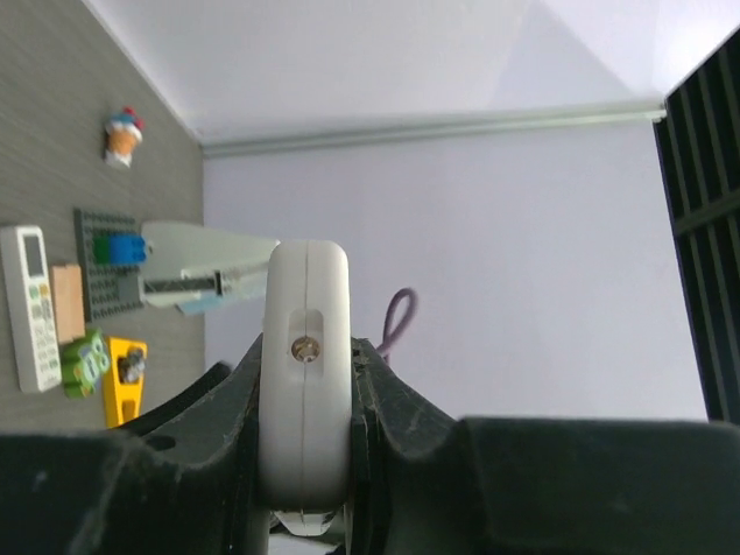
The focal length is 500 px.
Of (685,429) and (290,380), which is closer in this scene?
(685,429)

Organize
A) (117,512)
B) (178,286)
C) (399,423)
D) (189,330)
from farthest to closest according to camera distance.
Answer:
(189,330)
(178,286)
(399,423)
(117,512)

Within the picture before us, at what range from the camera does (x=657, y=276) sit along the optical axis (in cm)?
101.6

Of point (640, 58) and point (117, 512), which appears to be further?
point (640, 58)

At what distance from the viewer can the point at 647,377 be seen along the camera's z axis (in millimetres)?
981

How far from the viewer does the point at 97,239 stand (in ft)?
1.807

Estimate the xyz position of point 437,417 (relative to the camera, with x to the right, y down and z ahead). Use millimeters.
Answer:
(11, 24, 86)

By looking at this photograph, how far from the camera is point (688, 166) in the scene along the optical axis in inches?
106.45

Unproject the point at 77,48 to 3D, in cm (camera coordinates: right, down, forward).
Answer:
(-34.4, -27.0, 56.0)

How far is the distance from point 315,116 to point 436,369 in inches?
21.43

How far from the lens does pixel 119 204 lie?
640 millimetres

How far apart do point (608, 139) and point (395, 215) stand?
0.460 metres

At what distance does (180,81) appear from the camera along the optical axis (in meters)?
0.813

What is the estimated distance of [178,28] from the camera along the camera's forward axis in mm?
691

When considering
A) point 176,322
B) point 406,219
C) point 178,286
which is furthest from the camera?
point 406,219

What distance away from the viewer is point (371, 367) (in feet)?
0.372

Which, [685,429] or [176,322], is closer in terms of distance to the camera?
[685,429]

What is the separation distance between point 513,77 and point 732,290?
7.187 ft

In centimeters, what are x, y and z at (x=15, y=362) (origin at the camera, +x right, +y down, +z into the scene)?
(-31.7, 7.6, 42.1)

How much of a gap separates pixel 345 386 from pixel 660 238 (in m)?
1.096

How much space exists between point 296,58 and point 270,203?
12.72 inches

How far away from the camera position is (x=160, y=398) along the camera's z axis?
72.6 centimetres

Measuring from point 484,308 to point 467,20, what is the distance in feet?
1.673
